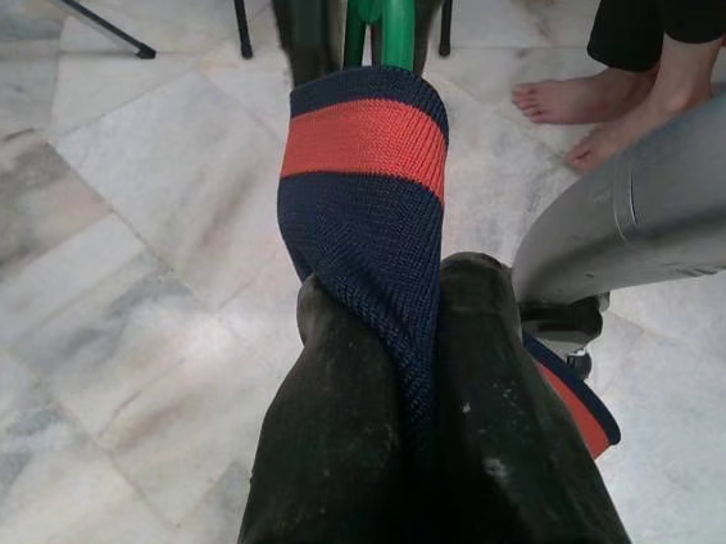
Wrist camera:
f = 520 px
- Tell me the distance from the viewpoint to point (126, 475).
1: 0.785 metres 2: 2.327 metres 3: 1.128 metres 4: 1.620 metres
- 1
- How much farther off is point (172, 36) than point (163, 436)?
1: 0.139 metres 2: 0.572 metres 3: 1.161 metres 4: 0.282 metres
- 4
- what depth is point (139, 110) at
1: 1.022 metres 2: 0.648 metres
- 1
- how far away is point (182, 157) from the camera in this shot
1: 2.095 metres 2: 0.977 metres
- 2
